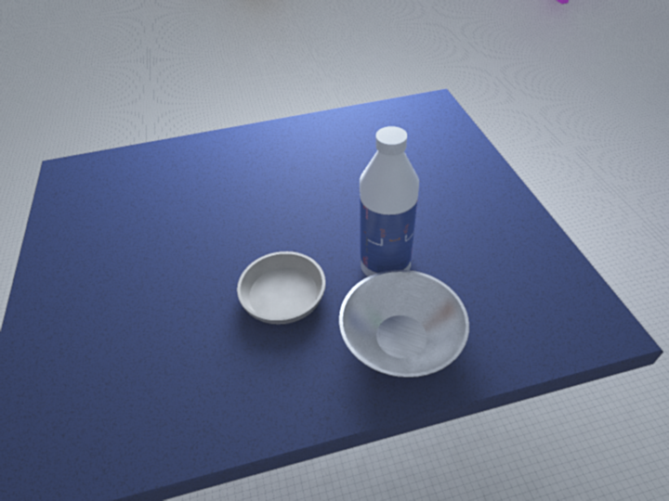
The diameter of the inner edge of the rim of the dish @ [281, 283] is 10 cm.
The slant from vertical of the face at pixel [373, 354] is 51°.
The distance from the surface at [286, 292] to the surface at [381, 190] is 18 cm.
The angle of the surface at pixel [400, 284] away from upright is 45°.
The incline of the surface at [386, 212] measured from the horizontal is 90°.
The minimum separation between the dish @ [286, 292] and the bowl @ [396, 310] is 4 cm.
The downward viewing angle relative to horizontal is 47°.
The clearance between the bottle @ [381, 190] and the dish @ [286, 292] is 5 cm.
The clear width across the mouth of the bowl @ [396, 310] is 13 cm.
